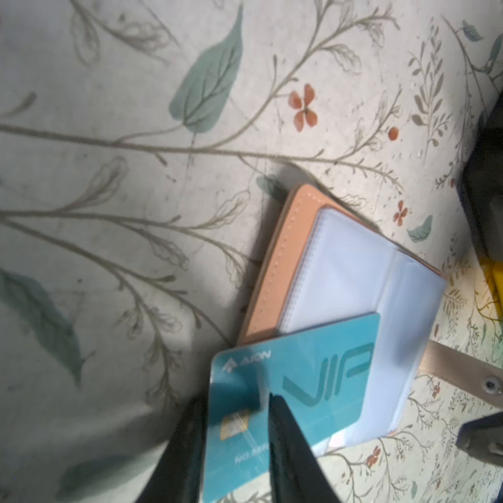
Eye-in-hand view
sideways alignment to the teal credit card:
0.031 m to the right
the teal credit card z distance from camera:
0.113 m
